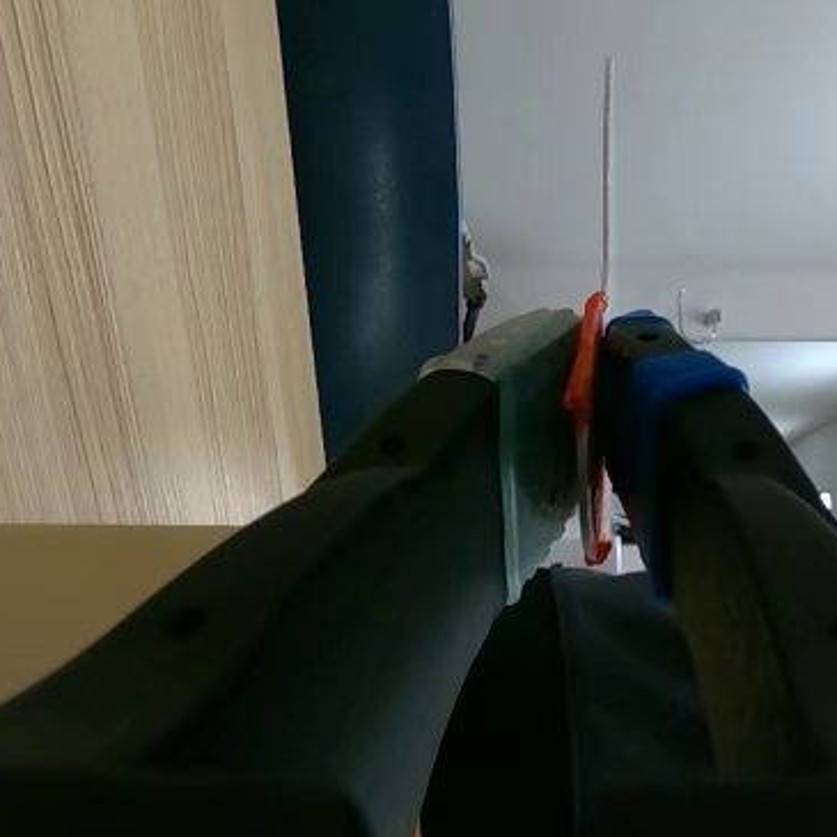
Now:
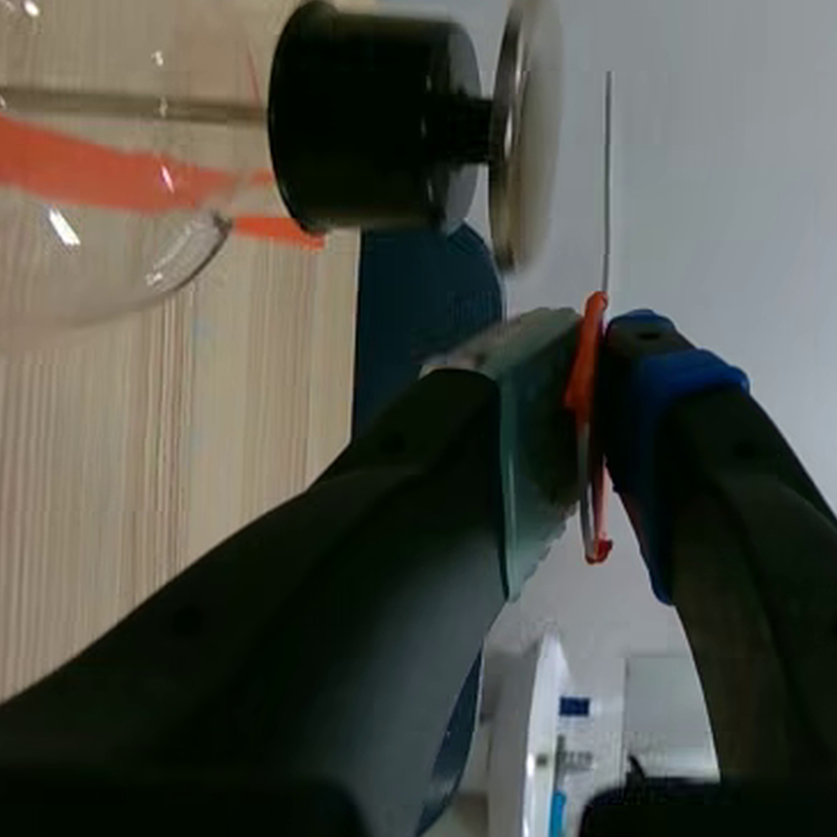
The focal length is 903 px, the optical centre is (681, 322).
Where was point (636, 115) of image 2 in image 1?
out of view
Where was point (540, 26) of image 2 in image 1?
out of view
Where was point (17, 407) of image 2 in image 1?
out of view
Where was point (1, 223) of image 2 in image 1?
out of view
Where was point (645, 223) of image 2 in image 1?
out of view
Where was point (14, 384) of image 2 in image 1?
out of view
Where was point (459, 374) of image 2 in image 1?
on the gripper
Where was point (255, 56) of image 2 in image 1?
out of view
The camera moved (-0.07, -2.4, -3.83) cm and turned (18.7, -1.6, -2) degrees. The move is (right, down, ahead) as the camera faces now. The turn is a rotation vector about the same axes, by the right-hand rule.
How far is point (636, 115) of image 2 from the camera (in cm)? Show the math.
Same point in image 1: out of view, so can't triangulate
Depth by eye ≈ 120.6 cm
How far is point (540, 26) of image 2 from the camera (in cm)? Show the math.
Same point in image 1: out of view, so can't triangulate
Depth by eye ≈ 13.8 cm
